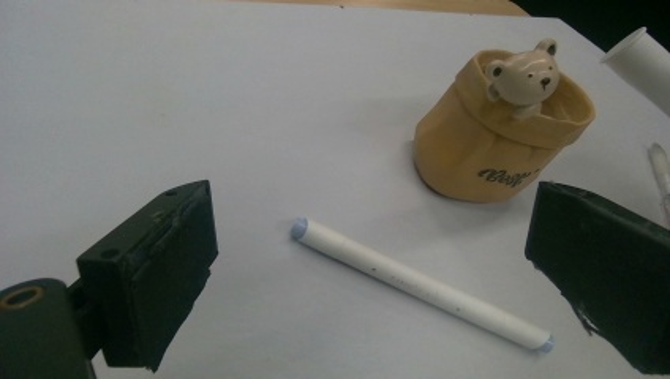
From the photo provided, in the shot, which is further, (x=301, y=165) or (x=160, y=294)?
(x=301, y=165)

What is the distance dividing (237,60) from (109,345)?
0.811 ft

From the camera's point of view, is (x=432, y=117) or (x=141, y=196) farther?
(x=432, y=117)

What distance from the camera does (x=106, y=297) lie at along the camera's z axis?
0.06m

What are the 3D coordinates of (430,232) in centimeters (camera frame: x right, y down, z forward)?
(6.0, 2.7, 21.0)

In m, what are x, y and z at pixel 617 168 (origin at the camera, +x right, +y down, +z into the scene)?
(0.260, -0.019, 0.311)

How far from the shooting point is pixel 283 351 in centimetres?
14.9

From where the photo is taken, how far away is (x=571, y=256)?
0.08 meters

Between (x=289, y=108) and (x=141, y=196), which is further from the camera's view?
(x=289, y=108)

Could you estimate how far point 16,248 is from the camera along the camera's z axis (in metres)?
0.15

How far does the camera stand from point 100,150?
0.19 metres

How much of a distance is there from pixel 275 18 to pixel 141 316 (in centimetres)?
32.3

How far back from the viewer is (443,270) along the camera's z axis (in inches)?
7.68

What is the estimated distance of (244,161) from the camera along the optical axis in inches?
8.20

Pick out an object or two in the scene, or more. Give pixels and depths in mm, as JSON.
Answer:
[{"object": "tan cup", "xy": [496, 138], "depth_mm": 188}, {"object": "white glue stick tube", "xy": [643, 65], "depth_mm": 205}, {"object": "white pen", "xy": [419, 283], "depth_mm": 177}]

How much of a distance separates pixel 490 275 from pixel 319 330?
10.9 cm

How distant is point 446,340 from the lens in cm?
17.0

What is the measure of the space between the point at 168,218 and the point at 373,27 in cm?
35.0
